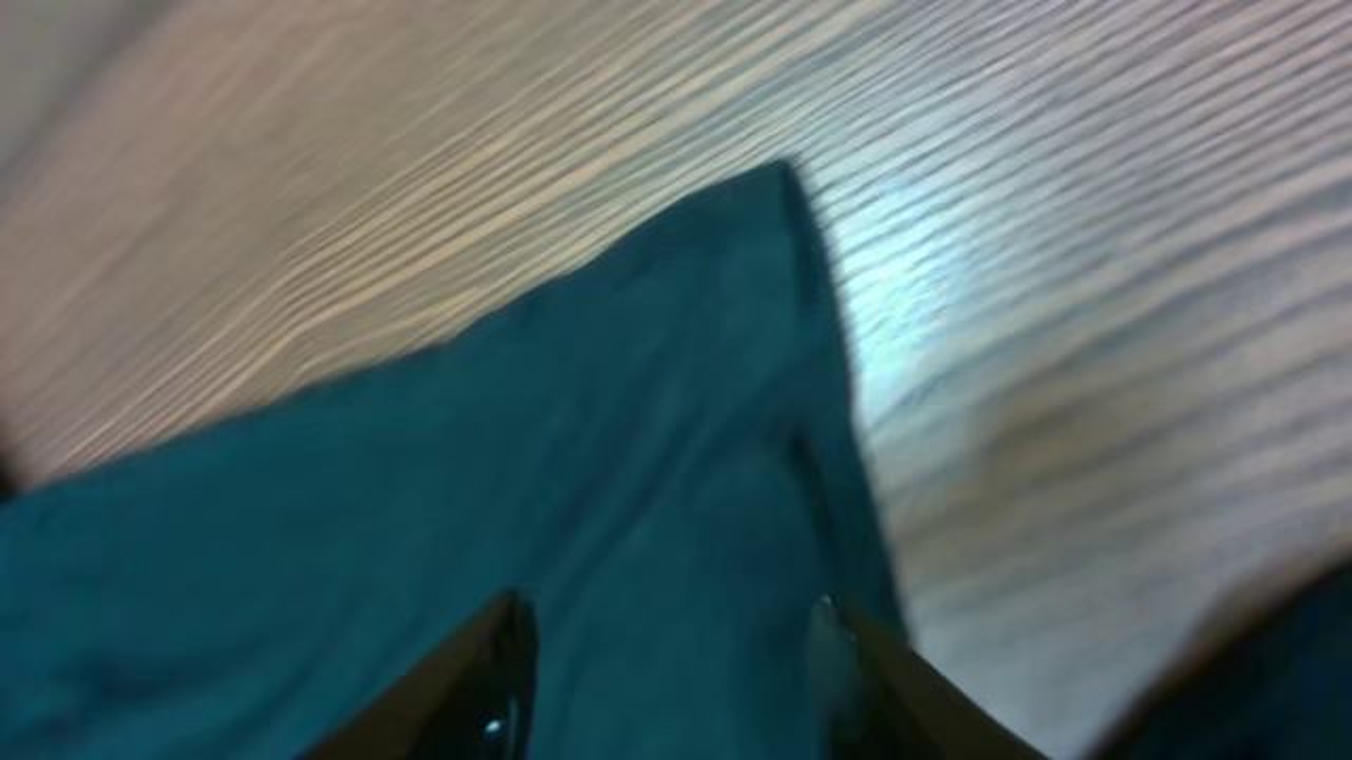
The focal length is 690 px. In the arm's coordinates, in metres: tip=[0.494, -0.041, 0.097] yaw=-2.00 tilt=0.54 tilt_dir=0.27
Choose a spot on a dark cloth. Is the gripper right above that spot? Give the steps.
Dark cloth: at (598, 457)
Where the gripper would land: (798, 499)
Error right in the image ≈ -0.061 m
Error up in the image ≈ 0.007 m
Image right, in the arm's axes = (cos(yaw), sin(yaw)) = (cos(-2.00), sin(-2.00)) = (-0.416, -0.909)
Image up, in the arm's axes = (-sin(yaw), cos(yaw)) = (0.909, -0.416)
Move = error right * image right + error up * image up = -0.061 * (-0.416, -0.909) + 0.007 * (0.909, -0.416) = (0.032, 0.053) m
New position = tip + move = (0.494, -0.041) + (0.032, 0.053) = (0.526, 0.012) m
Length of the move = sqrt(0.032^2 + 0.053^2) = 0.062 m
Lined up (within 0.02 m)? 0.062 >= 0.02, so no
